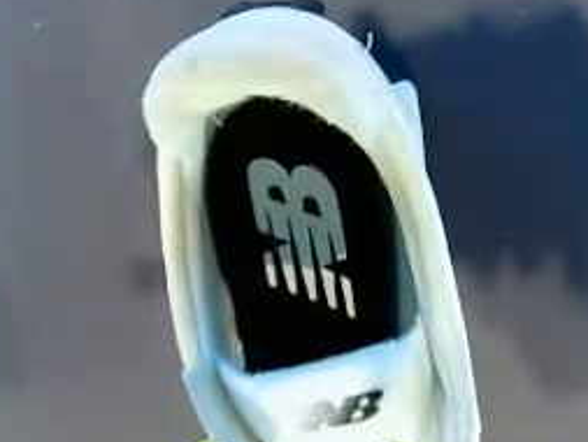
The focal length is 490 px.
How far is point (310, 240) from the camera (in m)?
0.167
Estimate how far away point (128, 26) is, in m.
0.191
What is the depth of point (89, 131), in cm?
20.2
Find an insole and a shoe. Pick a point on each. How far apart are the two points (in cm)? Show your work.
Insole: pixel (300, 217), depth ≈ 16.5 cm
Shoe: pixel (317, 315), depth ≈ 17.4 cm
Gap in the image plane ≈ 3.4 cm
Depth gap = 17.4 - 16.5 = 0.9 cm
Straight-line distance = √(gap in the image plane² + depth gap²) = √(3.4² + 0.9²) = 3.5 cm
